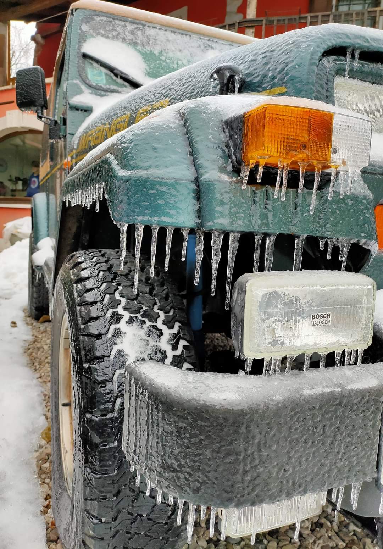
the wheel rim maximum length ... 0.40 m.
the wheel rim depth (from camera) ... 1.28 m.
